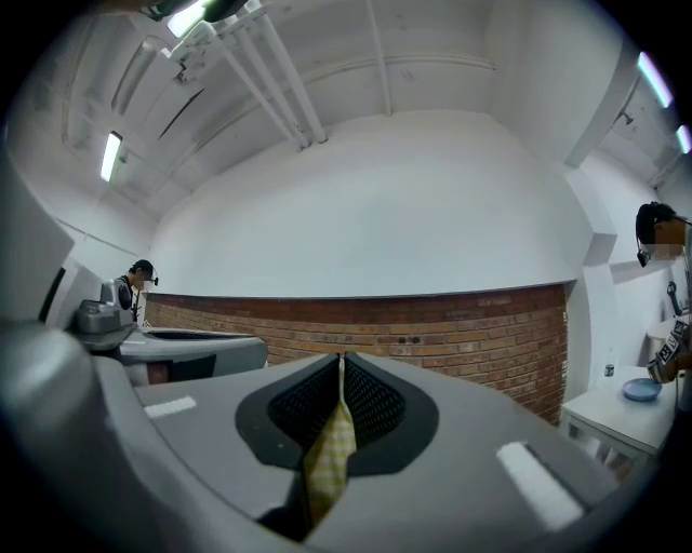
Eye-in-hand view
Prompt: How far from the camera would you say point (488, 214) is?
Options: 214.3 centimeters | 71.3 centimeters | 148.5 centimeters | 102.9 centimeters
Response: 71.3 centimeters

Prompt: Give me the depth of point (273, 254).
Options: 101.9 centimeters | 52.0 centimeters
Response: 101.9 centimeters

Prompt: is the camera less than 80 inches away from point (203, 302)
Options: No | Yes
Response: Yes

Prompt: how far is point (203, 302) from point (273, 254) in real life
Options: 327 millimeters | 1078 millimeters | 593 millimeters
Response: 1078 millimeters

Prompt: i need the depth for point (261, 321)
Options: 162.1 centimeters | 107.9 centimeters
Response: 107.9 centimeters

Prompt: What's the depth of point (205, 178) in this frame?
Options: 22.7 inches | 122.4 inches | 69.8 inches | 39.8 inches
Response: 69.8 inches

